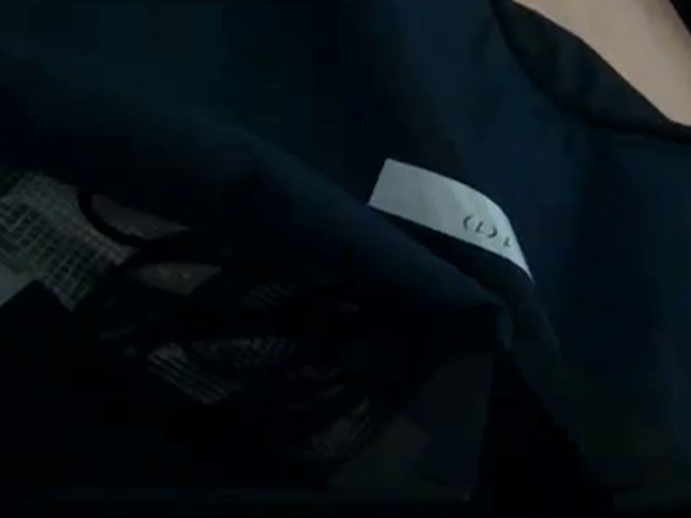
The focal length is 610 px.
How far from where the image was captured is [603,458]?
60 mm

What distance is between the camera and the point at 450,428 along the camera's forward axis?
0.07 metres

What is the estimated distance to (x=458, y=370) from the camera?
8.7 cm

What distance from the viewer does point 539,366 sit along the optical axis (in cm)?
8.6

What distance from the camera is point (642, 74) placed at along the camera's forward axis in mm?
421

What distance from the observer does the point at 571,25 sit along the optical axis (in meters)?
0.40

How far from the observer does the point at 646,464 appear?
0.190 ft

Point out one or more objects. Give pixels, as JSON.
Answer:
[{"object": "white label", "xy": [452, 213]}]

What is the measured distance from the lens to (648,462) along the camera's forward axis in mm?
58
